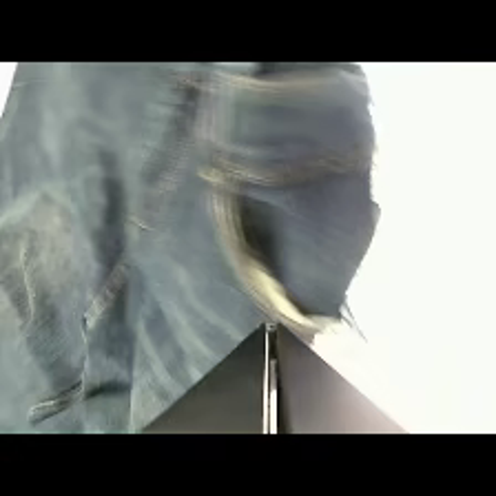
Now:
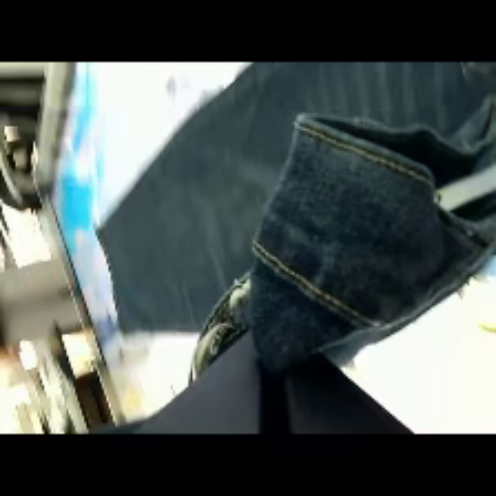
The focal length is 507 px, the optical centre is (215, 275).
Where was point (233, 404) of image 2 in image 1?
on the gripper
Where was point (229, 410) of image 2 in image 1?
on the gripper
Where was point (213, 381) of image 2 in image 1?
on the gripper
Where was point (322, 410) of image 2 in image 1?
on the gripper
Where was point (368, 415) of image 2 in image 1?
on the gripper
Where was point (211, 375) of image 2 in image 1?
on the gripper
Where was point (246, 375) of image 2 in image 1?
on the gripper
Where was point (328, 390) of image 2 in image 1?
on the gripper
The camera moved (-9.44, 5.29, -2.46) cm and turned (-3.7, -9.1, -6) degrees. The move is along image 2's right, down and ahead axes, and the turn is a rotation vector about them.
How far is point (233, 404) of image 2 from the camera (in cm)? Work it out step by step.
In image 1: it moves with the camera, so can't triangulate
Depth by eye ≈ 11.0 cm
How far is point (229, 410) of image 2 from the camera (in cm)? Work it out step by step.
In image 1: it moves with the camera, so can't triangulate
Depth by eye ≈ 10.7 cm
